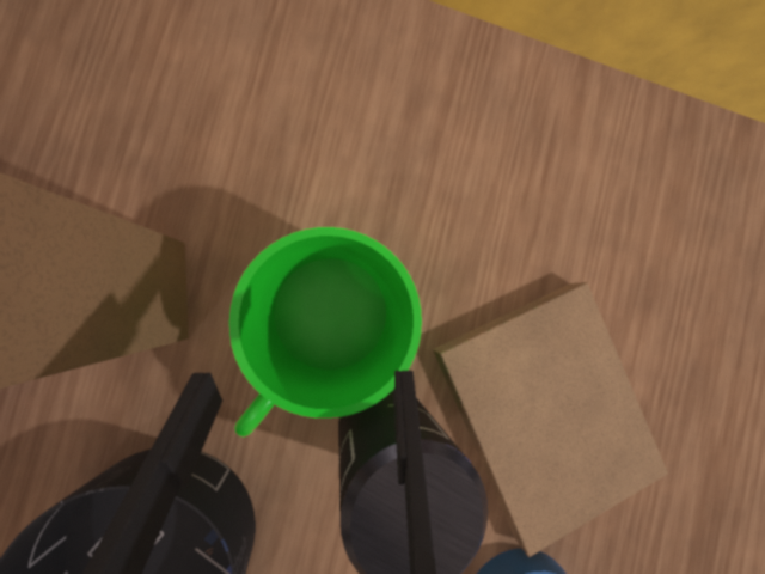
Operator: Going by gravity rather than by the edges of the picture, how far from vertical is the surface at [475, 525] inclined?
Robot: Roughly 90 degrees.
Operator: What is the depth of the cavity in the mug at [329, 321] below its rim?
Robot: Roughly 9.2 cm.
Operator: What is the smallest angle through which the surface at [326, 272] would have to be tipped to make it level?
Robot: Roughly 0 degrees.
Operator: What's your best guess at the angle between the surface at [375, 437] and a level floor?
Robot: Roughly 90 degrees.
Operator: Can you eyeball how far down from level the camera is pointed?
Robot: Roughly 82 degrees.
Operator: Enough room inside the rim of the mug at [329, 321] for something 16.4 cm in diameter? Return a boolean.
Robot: False
